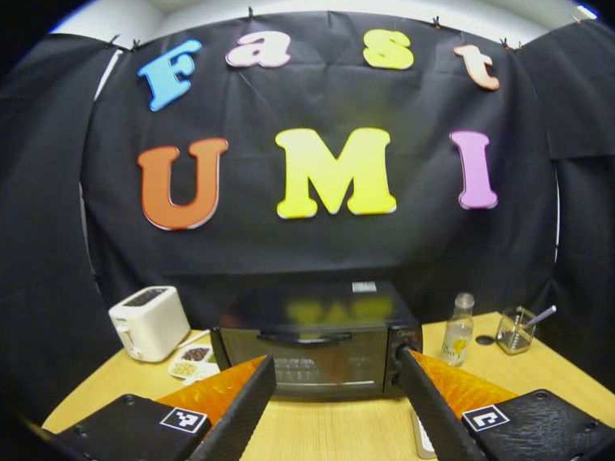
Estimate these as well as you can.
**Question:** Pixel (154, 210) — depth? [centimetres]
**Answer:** about 68.1 cm

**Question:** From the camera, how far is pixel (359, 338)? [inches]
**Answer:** about 12.7 in

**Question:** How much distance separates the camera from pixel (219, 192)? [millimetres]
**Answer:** about 696 mm

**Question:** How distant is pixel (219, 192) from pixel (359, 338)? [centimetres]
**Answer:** about 57.1 cm

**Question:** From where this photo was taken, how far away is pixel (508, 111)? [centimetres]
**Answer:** about 63.7 cm

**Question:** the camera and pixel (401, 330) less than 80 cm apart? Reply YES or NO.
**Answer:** YES

